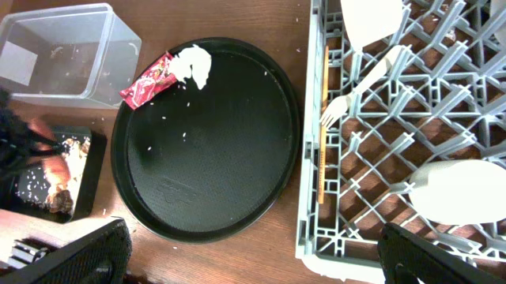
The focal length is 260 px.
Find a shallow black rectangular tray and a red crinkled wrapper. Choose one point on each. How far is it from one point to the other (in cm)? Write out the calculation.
Shallow black rectangular tray: pixel (20, 202), depth: about 55.7 cm
Red crinkled wrapper: pixel (155, 80), depth: about 48.2 cm
Offset in the image plane: about 41.1 cm
Depth offset = 55.7 - 48.2 = 7.5 cm
Total distance = sqrt(offset in the image plane^2 + depth offset^2) = sqrt(41.1^2 + 7.5^2) = 41.8 cm
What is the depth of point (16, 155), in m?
0.33
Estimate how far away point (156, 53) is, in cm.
53.8
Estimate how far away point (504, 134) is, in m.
0.32
